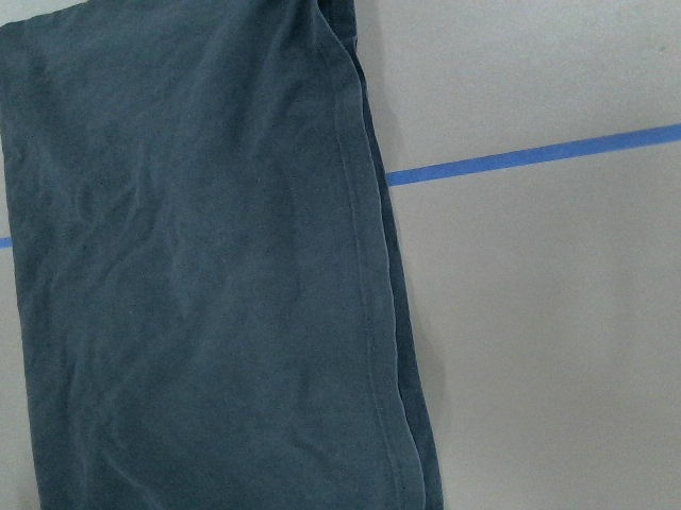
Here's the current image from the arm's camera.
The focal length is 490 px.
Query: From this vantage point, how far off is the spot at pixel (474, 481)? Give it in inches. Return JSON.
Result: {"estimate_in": 13}
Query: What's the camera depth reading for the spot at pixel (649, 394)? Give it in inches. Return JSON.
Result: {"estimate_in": 12}
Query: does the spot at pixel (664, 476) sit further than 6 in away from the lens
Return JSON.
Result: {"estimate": true}
